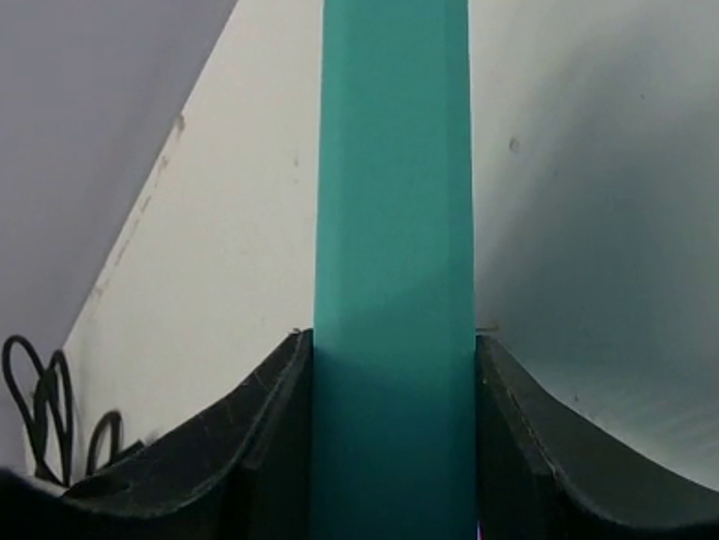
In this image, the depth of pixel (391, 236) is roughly 136 millimetres.
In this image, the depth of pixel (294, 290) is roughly 349 millimetres.
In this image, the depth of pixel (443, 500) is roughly 124 millimetres.
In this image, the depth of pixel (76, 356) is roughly 709 millimetres.
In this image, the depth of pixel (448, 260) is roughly 134 millimetres.
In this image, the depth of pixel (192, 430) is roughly 96 millimetres.
